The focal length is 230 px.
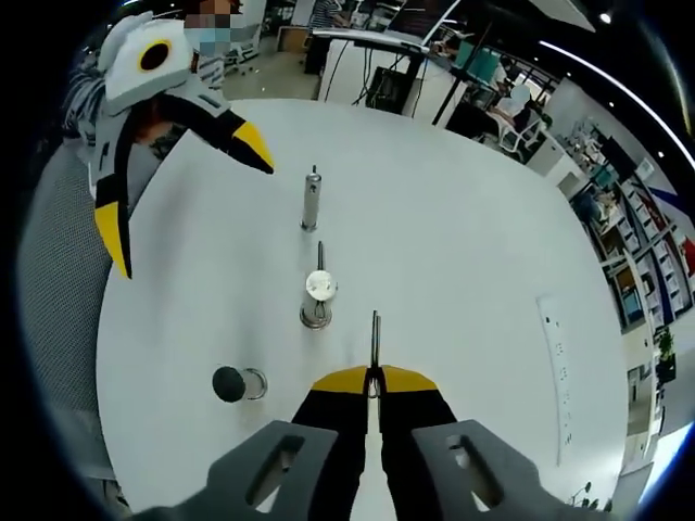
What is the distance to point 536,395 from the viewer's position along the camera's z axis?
198mm

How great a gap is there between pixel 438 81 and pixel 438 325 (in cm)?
198.8

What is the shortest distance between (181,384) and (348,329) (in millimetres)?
157

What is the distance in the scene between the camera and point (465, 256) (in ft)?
0.89

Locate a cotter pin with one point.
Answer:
(375, 338)

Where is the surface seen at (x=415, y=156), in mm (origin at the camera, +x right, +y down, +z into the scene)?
(92, -185, 355)

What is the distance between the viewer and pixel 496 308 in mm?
245

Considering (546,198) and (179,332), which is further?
(546,198)

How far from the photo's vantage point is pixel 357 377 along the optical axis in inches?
3.75

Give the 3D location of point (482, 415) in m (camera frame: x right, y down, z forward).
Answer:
(0.125, 0.155, 0.176)

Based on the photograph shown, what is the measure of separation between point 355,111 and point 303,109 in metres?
0.11

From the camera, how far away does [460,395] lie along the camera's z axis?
0.18 m

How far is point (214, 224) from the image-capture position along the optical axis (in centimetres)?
20.3

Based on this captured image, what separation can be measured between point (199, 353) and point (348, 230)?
0.618 feet

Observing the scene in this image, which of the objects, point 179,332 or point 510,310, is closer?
point 179,332

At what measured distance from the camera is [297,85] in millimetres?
2007

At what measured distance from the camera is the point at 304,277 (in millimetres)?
203

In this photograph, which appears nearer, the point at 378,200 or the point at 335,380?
the point at 335,380
